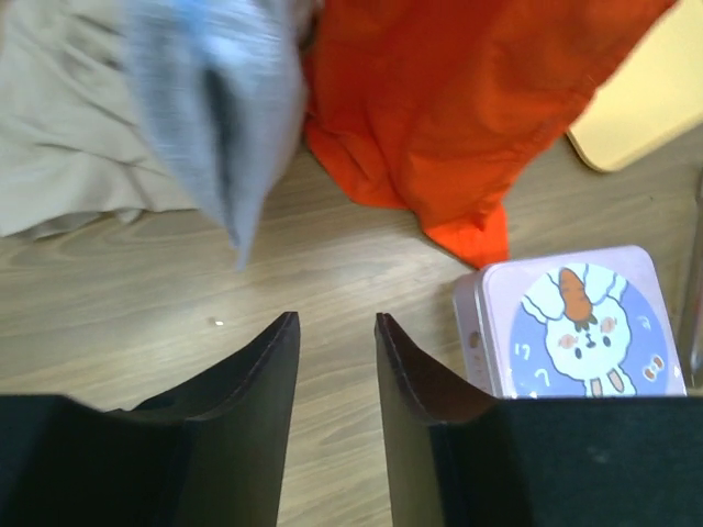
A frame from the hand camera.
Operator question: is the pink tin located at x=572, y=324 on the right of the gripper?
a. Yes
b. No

a

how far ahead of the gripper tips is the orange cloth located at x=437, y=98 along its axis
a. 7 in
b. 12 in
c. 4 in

a

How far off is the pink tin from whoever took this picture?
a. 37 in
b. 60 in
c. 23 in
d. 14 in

d

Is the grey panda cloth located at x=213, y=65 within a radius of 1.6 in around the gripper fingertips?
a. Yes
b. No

b

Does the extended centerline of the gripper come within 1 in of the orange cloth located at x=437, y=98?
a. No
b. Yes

a

